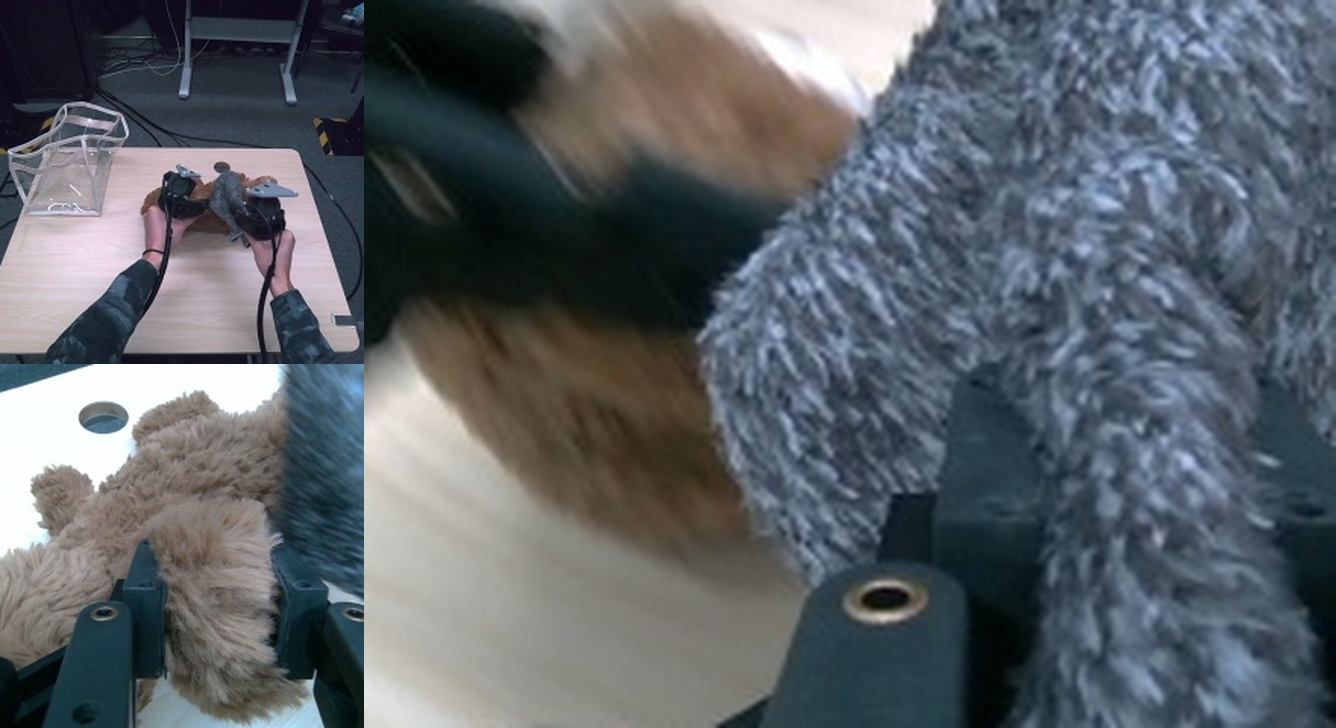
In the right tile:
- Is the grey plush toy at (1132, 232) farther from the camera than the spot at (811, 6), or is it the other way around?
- the spot at (811, 6)
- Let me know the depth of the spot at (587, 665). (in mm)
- 279 millimetres
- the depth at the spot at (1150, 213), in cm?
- 8.4 centimetres
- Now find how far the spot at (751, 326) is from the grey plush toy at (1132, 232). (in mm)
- 40 millimetres
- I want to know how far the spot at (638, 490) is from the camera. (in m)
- 0.258 metres
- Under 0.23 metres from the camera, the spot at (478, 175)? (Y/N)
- Y
